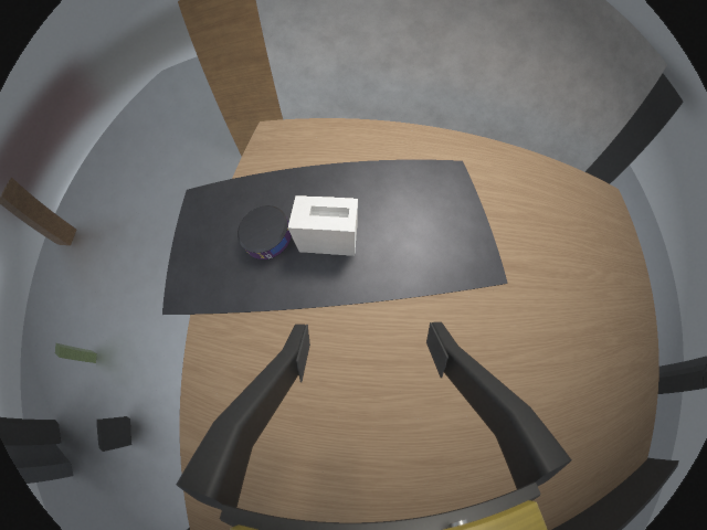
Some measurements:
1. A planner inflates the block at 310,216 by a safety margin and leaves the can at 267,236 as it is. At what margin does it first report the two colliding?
roughly 0.7 inches
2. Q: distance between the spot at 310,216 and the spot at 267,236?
roughly 3.3 inches
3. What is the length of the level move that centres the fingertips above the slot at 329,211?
roughly 6.8 inches
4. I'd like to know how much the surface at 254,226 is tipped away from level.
roughly 0°
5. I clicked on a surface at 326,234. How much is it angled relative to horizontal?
roughly 88°
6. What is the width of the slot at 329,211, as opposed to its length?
roughly 0.6 inches
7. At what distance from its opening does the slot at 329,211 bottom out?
roughly 0.5 inches
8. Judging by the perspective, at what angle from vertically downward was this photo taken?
roughly 21°
